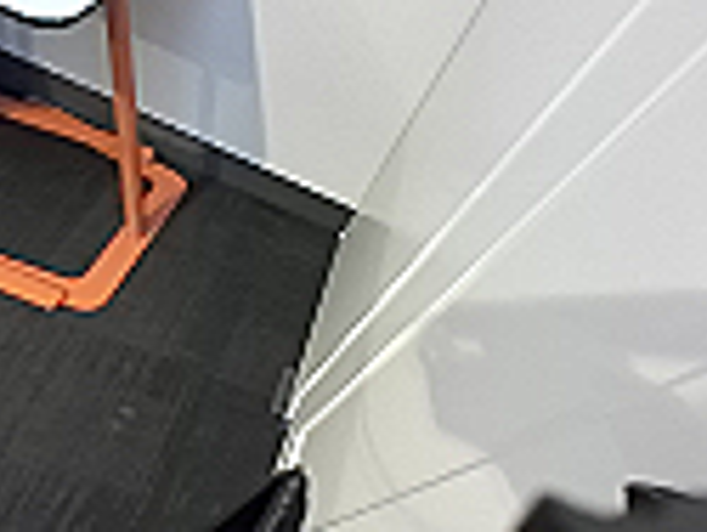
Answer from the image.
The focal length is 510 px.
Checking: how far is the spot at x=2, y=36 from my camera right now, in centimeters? 112.3 cm.
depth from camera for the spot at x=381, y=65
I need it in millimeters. Somewhere near 1026 mm.
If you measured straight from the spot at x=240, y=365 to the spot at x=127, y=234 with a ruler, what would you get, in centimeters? Looks like 37.6 cm.
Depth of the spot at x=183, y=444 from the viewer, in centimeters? 94.1 cm, roughly.
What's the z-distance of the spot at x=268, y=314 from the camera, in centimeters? Roughly 116.3 cm from the viewpoint.
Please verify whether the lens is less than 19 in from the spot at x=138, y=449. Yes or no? no
